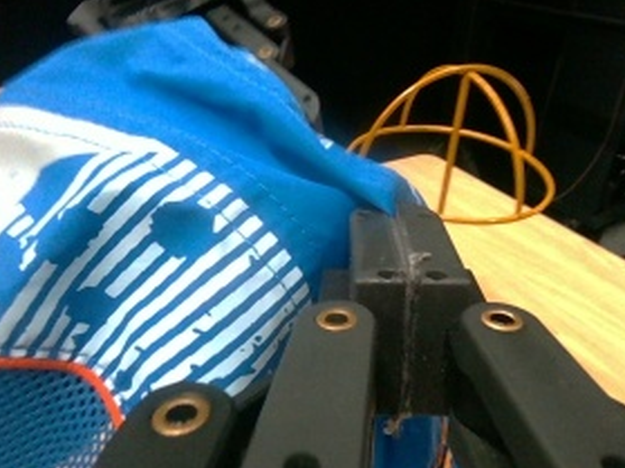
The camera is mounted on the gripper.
Input: how about the spot at pixel [256, 240], is it farther than 20 cm from the camera
(yes/no)
Output: No.
Input: Can you measure the spot at pixel [623, 115] to the spot at pixel [619, 153] (centimetres)?
Output: About 20.7 cm.
Input: Give me the depth of the spot at pixel [619, 153]. Give it in centimetres.
Output: About 156.7 cm.
Input: How far does the spot at pixel [34, 316] lie from the point of view of this shot (centimetres)?
Output: About 9.4 cm.
Input: For this image, determine the depth of the spot at pixel [301, 184]. Give it in centimetres.
Output: About 11.5 cm.
Input: What is the distance between the camera and the spot at pixel [623, 115] (centimetres)?
Output: About 140.3 cm.
Input: Quick check: how far is the spot at pixel [256, 240] from the spot at pixel [34, 316] (centimetres)?
Output: About 4.3 cm.
